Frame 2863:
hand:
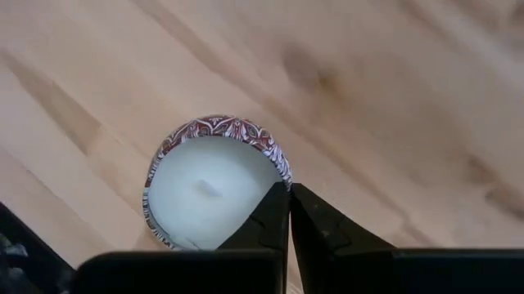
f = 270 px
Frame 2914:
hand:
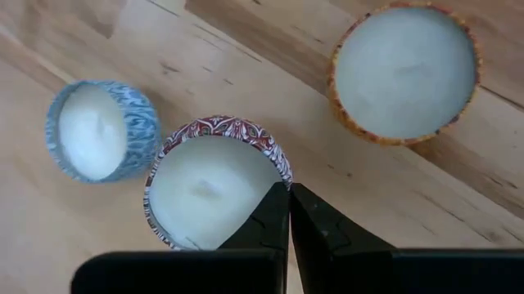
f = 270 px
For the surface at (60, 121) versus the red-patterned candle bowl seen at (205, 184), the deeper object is the surface at (60, 121).
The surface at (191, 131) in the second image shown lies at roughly 10.8 cm from the camera.
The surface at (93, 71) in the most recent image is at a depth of 19.1 cm.
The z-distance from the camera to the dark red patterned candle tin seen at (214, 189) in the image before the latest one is 11.6 cm.
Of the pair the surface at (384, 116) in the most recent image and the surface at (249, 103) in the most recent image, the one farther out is the surface at (249, 103) in the most recent image.
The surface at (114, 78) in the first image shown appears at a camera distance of 18.6 cm.
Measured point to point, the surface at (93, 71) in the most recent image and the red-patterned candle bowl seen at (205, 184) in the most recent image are 14.4 cm apart.
